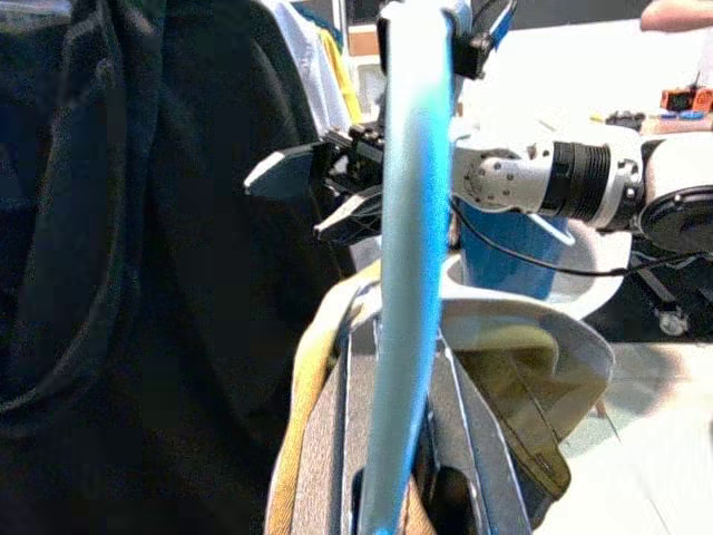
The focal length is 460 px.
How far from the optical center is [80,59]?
0.999 ft

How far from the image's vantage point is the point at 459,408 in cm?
7.7

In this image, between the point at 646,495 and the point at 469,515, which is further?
the point at 646,495

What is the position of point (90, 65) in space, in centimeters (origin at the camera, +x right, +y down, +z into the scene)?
(-18.5, -13.9, 30.6)

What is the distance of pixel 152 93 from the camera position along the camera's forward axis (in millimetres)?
317

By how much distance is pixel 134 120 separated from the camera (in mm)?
319

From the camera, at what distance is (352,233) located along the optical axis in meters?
0.35

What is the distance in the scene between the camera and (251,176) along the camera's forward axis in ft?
1.11

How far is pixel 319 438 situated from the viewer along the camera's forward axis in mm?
72

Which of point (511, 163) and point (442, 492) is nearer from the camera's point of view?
point (442, 492)

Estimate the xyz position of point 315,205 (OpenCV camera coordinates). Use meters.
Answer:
(-0.039, -0.053, 0.373)

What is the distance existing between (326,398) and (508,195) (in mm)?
318

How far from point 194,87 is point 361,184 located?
0.473ft

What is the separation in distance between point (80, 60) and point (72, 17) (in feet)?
0.11

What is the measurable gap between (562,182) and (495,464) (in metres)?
0.32

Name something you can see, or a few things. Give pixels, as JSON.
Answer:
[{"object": "blue hanger", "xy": [406, 255]}]

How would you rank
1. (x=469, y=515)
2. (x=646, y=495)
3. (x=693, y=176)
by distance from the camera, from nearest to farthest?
(x=469, y=515) → (x=693, y=176) → (x=646, y=495)

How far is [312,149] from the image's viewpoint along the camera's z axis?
35.9 centimetres
